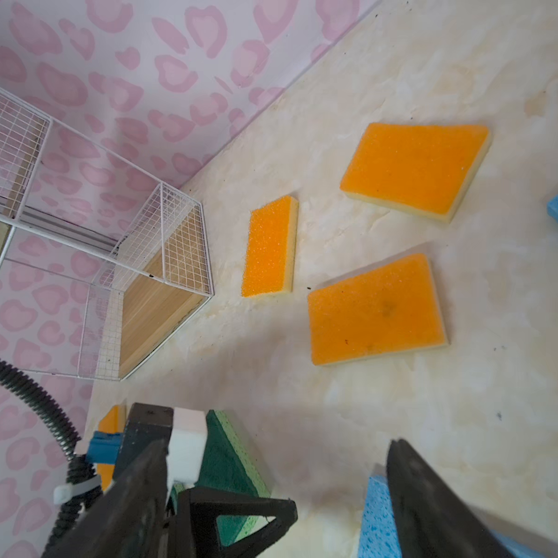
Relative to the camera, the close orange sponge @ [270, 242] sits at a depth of 0.380 m.
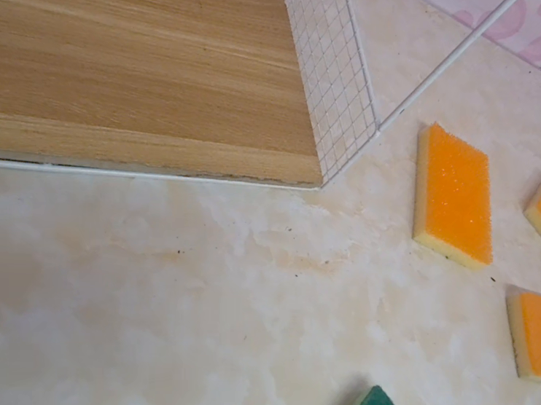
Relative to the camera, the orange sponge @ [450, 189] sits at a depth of 0.429 m.
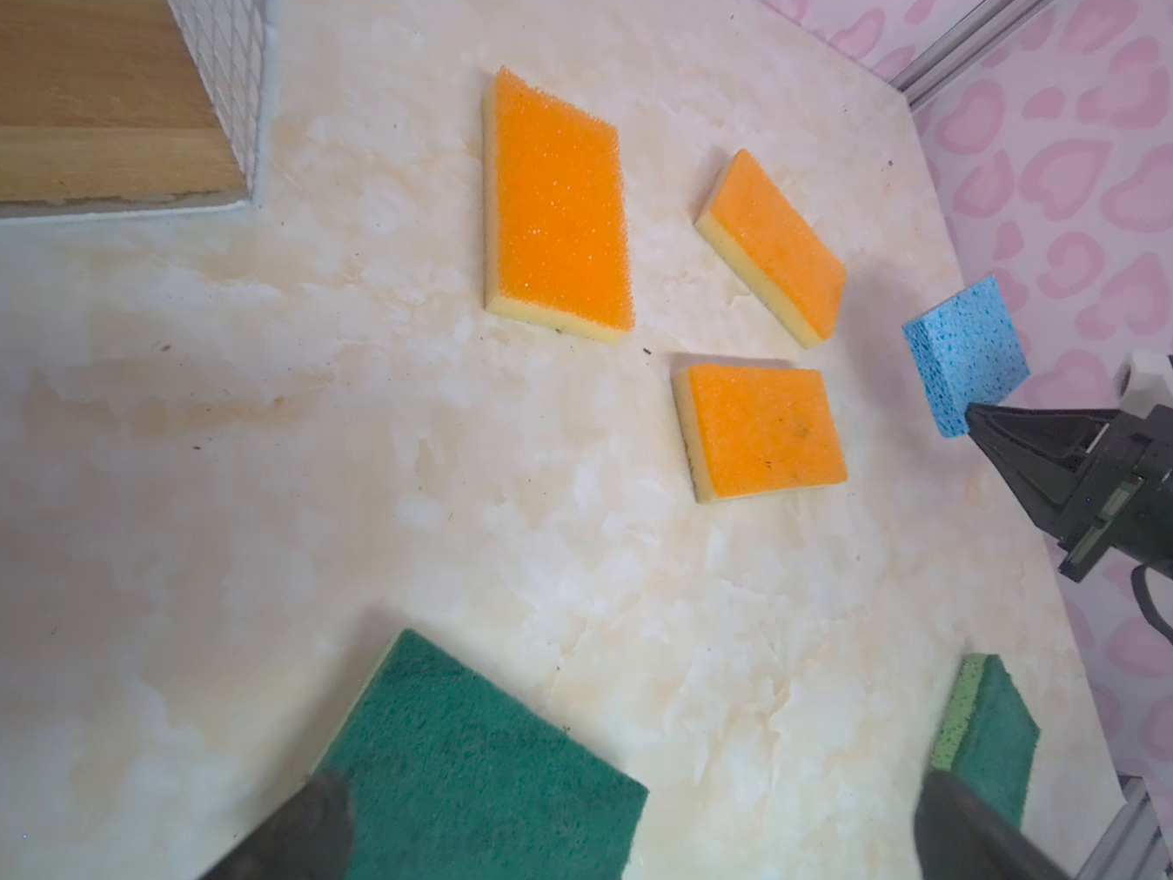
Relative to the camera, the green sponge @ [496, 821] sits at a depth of 0.195 m.
